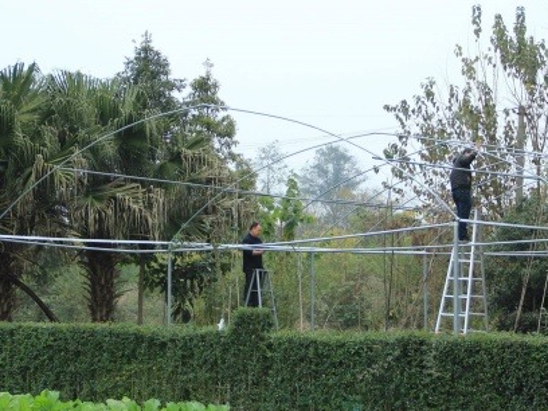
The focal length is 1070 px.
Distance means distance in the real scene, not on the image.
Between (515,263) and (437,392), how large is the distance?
364 inches

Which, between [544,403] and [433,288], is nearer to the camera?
[544,403]

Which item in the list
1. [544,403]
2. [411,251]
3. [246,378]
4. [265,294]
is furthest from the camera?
[265,294]

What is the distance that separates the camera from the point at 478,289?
1933 centimetres

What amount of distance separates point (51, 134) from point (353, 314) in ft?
26.4

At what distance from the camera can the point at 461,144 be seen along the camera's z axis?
14.6 meters

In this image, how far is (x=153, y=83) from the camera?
28225 mm

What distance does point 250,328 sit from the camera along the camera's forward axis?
466 inches

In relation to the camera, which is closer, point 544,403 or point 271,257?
point 544,403

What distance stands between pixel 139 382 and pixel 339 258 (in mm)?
12253

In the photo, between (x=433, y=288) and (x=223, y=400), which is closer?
(x=223, y=400)

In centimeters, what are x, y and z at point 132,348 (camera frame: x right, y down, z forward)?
(-169, 170, 1281)

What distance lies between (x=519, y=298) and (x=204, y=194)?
20.1ft

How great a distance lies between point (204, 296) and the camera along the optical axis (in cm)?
2101

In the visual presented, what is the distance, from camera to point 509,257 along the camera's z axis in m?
19.5

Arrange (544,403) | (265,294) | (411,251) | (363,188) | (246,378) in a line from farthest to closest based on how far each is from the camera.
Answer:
(363,188), (265,294), (411,251), (246,378), (544,403)

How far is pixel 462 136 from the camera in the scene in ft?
74.3

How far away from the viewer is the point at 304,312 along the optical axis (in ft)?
74.3

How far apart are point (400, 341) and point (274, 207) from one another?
10.5 meters

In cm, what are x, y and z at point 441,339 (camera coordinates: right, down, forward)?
(167, 134, 1064)

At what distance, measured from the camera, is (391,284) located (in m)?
17.6

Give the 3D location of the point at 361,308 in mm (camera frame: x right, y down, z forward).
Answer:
(1864, 2177, 22595)

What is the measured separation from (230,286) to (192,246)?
2.18m
